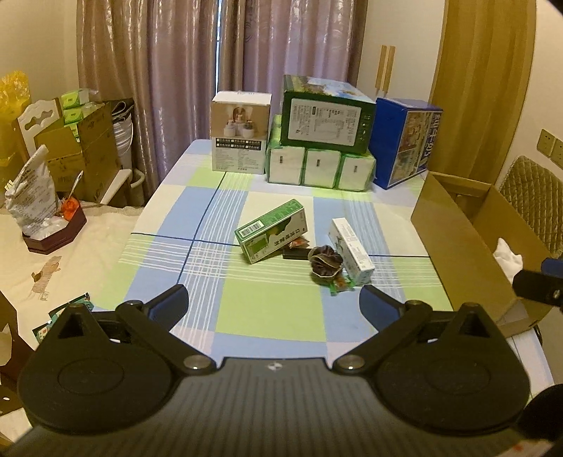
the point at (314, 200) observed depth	0.58m
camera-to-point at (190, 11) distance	1.06m
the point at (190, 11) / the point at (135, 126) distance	0.79m
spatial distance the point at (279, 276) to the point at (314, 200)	0.23m
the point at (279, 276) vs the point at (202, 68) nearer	The point at (279, 276)
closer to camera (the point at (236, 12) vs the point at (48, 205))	The point at (48, 205)
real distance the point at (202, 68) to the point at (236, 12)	0.39m
